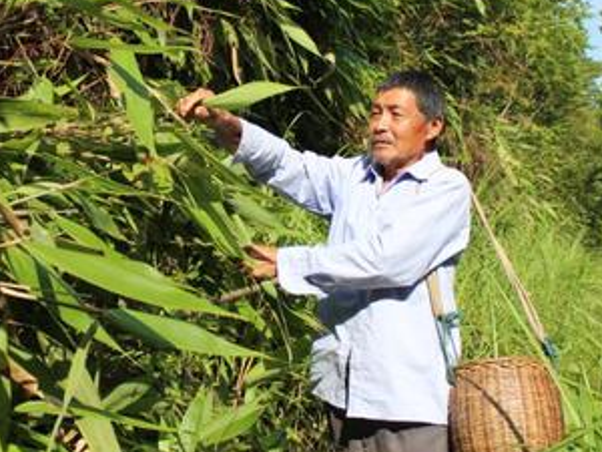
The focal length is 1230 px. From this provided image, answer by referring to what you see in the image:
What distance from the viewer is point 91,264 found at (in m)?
2.11

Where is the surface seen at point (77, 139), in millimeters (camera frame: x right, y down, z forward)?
(-453, -175, 2471)

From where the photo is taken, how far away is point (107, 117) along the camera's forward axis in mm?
2626

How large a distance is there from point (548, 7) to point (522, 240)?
315 centimetres

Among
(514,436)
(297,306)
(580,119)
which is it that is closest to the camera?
(514,436)

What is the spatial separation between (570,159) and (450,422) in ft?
24.1

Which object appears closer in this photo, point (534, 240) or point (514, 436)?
point (514, 436)

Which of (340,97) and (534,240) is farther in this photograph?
(534,240)

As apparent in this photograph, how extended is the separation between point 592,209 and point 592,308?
6294 millimetres

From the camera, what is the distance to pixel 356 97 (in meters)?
4.42

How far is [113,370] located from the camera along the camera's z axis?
8.76ft

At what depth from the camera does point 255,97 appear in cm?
294

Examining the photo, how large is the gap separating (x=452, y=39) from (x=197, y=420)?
159 inches

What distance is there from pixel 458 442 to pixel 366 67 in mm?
1712

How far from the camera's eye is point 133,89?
2.34m

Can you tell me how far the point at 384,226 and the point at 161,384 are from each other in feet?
2.26

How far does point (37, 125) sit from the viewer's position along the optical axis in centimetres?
226

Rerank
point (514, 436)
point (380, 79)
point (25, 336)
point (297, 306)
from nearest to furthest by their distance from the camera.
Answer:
point (25, 336) → point (514, 436) → point (297, 306) → point (380, 79)

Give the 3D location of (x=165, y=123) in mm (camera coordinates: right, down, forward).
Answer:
(-294, -222, 2655)

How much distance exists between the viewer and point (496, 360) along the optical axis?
313 cm

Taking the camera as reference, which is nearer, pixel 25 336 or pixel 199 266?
pixel 25 336

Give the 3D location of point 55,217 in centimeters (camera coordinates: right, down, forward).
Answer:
(-46, -1, 228)

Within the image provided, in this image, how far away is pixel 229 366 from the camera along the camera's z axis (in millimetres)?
3508
